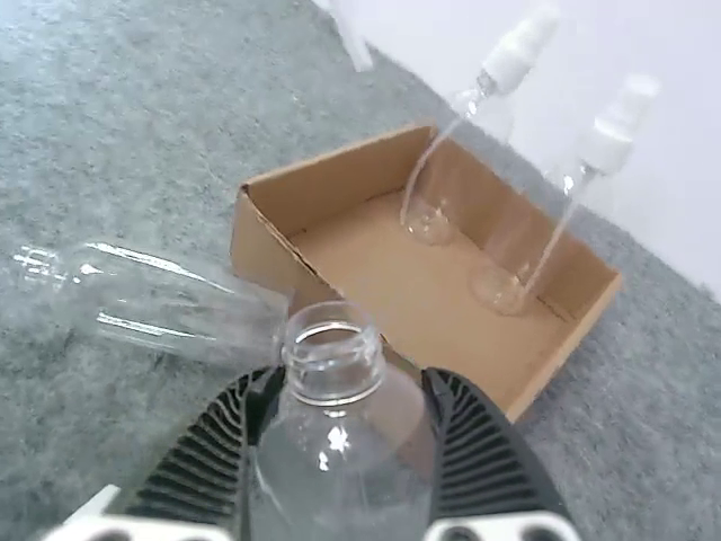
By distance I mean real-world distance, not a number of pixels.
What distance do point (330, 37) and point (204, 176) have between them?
0.771 feet

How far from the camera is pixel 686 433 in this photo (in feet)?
0.967

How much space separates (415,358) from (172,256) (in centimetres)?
13.7

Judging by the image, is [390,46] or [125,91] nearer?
[125,91]

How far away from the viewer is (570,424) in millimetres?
273

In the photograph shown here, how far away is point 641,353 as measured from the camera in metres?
0.326

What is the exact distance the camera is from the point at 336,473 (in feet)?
0.363

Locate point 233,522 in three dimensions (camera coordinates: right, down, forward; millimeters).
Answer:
(-22, 39, 80)

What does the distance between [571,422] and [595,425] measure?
14mm

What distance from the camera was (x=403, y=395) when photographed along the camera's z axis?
0.394ft

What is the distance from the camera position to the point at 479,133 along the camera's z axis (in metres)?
0.286

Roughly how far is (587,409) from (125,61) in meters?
0.371

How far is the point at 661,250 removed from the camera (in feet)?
1.334

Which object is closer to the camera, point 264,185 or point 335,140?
point 264,185

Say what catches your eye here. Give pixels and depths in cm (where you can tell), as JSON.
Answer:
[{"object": "clear open-necked bottle", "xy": [329, 418]}, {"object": "box", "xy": [417, 259], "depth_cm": 31.8}]

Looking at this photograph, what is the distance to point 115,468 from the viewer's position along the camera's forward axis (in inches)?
7.60

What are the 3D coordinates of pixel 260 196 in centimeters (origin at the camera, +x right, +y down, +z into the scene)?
(-5.5, -3.7, 25.4)
